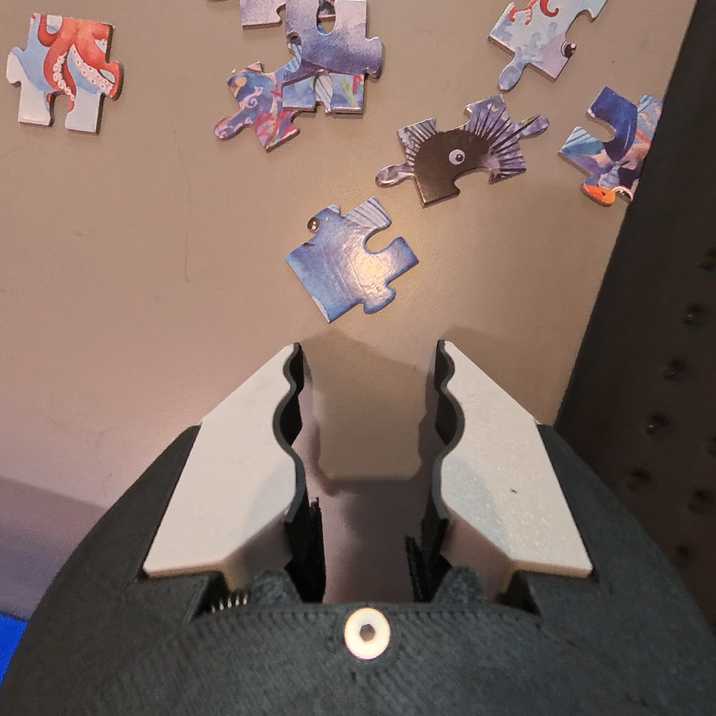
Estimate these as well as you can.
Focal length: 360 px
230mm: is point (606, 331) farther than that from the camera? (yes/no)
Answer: no
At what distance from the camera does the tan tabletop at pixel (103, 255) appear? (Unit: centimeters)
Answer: 16cm
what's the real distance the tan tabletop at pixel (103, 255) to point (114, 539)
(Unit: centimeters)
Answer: 14cm
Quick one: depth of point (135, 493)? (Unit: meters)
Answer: 0.07m
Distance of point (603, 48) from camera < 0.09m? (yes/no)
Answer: no
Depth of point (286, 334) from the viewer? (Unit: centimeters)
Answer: 16cm
